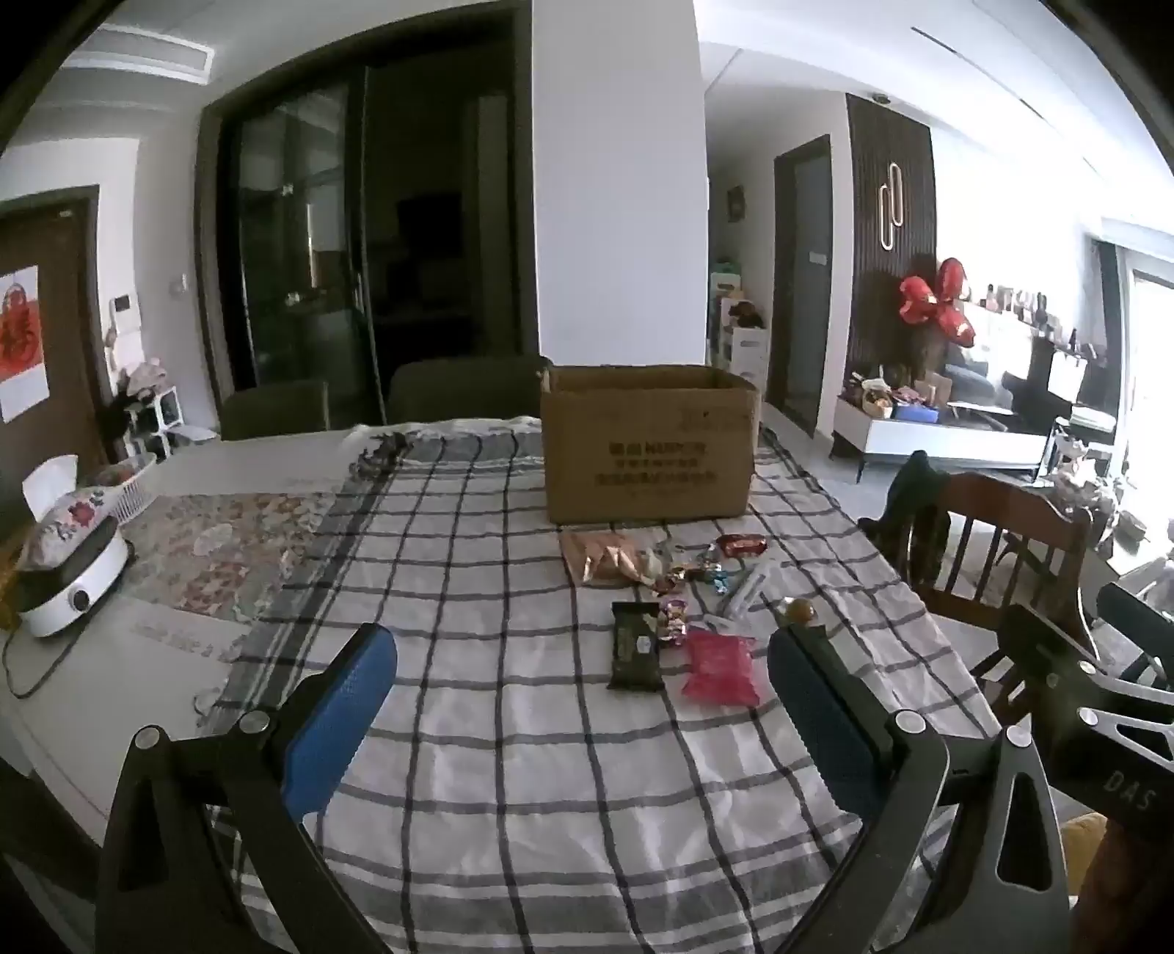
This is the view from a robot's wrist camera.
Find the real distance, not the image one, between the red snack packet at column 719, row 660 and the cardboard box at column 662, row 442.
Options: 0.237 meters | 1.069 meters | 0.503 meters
0.237 meters
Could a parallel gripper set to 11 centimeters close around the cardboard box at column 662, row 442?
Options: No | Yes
No
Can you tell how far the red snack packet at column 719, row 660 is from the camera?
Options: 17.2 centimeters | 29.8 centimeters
29.8 centimeters
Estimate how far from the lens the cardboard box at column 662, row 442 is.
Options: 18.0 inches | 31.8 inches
18.0 inches
